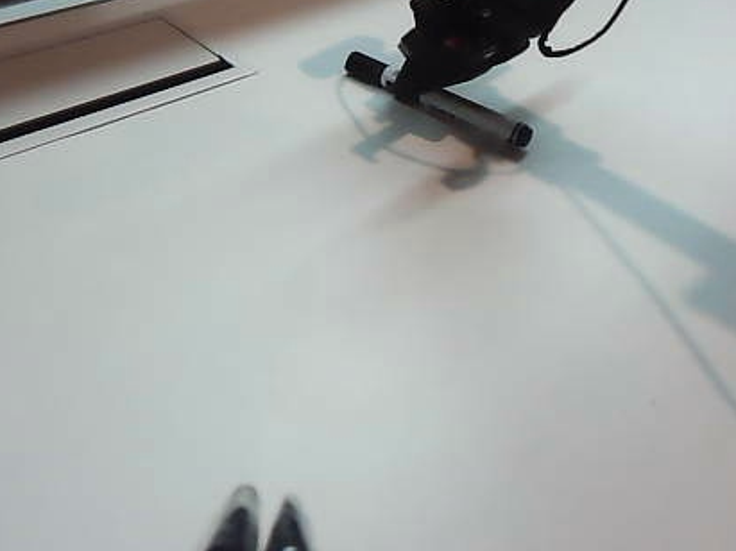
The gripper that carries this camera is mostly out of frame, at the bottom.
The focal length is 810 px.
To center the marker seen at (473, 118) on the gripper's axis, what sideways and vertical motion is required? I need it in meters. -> 0.090 meters right, then 0.120 meters down
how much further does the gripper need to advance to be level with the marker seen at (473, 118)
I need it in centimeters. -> 41.9 centimeters
